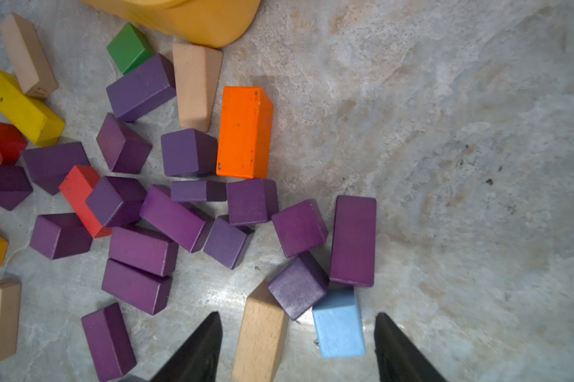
Prompt: Can I get the width of the blue block at (x=338, y=326)?
Response: A gripper closing on the blue block at (x=338, y=326) needs an opening of about 3.3 centimetres.

Prompt: Tell me the distance between the tan bar at (x=261, y=339) and the purple cube at (x=298, y=286).
Response: As the crow flies, the tan bar at (x=261, y=339) to the purple cube at (x=298, y=286) is 4.8 centimetres.

Prompt: What's the depth to the tan bar at (x=261, y=339)?
Response: From where the picture was taken, the tan bar at (x=261, y=339) is about 16.6 centimetres away.

